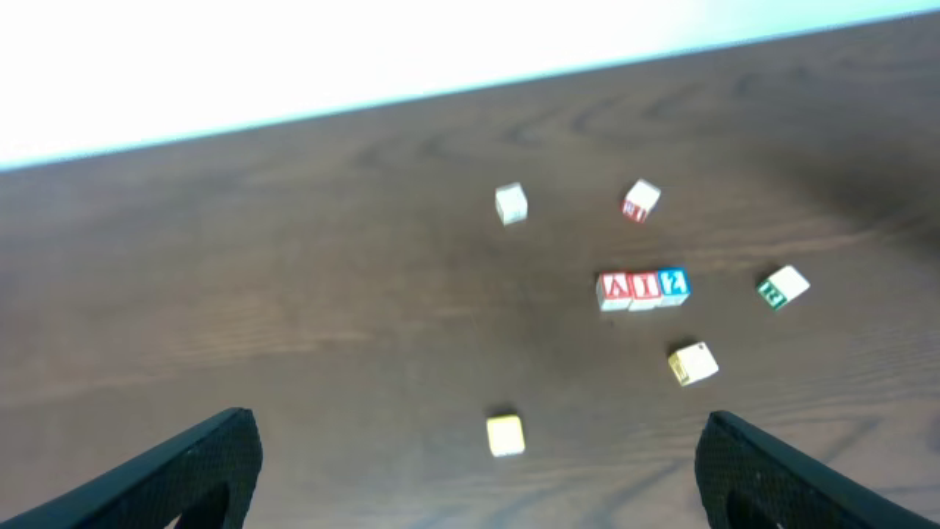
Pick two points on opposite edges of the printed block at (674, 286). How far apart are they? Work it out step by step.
Real size ≈ 3.9 cm
Endpoints: (673, 268), (676, 304)
Apparent size = √((676 − 673)² + (304 − 268)²) = 36 px
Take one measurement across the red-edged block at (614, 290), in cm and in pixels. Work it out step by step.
Real size ≈ 4.1 cm
Endpoints: (612, 271), (616, 309)
Apparent size = √((616 − 612)² + (309 − 271)²) = 38 px
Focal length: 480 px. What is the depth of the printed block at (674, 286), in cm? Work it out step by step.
Distance from the camera = focal length × real size ÷ apparent size = 480 × 3.9 ÷ 36 = 52.0 cm
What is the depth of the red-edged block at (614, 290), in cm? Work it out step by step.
Distance from the camera = focal length × real size ÷ apparent size = 480 × 4.1 ÷ 38 = 51.8 cm
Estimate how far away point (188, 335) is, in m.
0.54
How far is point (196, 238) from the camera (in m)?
0.60
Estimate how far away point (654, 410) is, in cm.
47.3
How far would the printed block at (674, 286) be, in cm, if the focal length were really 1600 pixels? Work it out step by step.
Distance from the camera = focal length × real size ÷ apparent size = 1600 × 3.9 ÷ 36 = 173.3 cm
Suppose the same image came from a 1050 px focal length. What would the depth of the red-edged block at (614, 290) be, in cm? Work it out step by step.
Distance from the camera = focal length × real size ÷ apparent size = 1050 × 4.1 ÷ 38 = 113.3 cm
